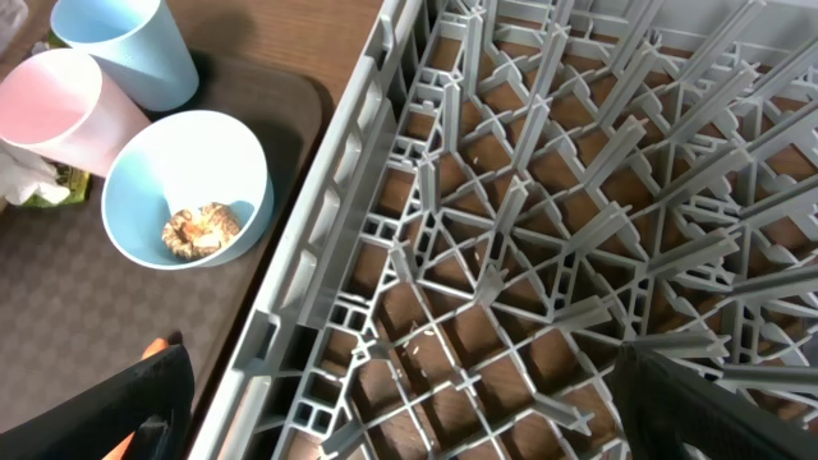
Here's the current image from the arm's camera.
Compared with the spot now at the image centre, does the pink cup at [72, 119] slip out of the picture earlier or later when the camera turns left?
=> later
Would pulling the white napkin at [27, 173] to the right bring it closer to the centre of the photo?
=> yes
